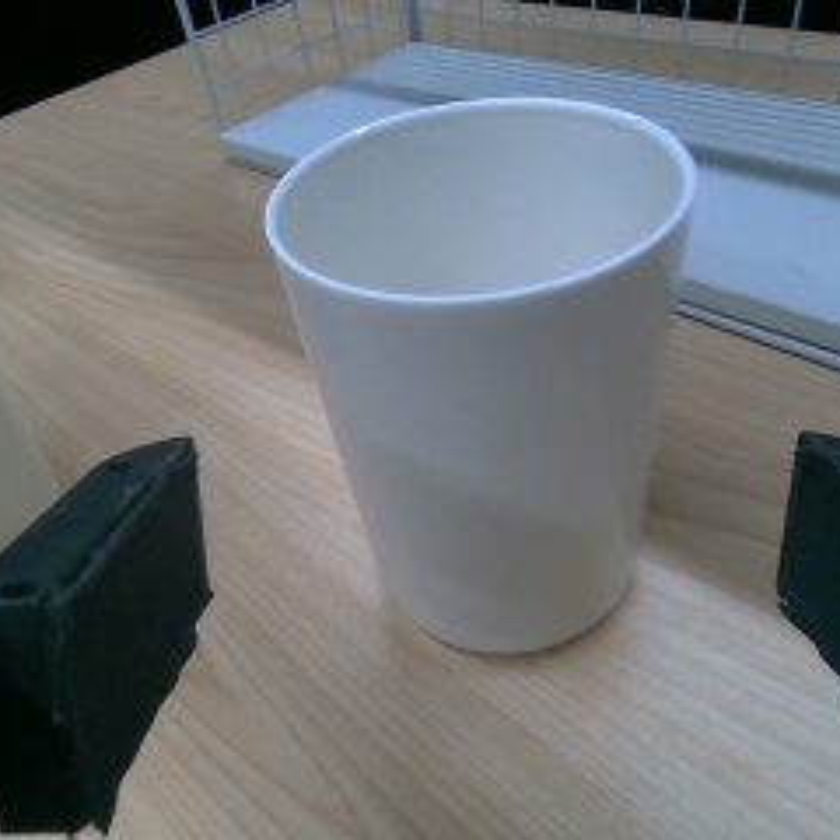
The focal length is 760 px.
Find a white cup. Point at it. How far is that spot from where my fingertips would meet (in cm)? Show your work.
Where the fingertips would meet: pixel (486, 463), depth ≈ 11.2 cm
White cup: pixel (481, 222), depth ≈ 17.5 cm
Forward = object depth - fingertip depth = 17.5 - 11.2 = 6.3 cm
Right of the fingertips ≈ 0.4 cm
Down from the fingertips ≈ -5.2 cm
Total distance = √(forward² + right² + down²) = √(6.3² + 0.4² + (-5.2)²) = 8.2 cm
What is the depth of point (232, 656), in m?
0.185
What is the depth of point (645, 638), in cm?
17.6
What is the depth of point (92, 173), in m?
0.422
